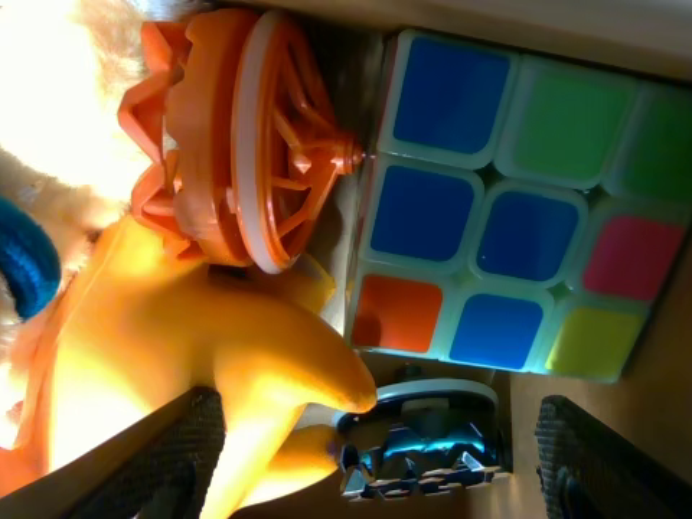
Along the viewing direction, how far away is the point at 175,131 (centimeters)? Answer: 7 cm.
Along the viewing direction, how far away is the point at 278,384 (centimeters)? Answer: 9 cm.
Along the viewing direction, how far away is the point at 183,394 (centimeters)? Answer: 9 cm.
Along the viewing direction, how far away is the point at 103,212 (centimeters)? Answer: 10 cm.
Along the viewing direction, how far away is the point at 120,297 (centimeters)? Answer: 9 cm.
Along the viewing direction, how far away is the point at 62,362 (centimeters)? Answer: 9 cm.
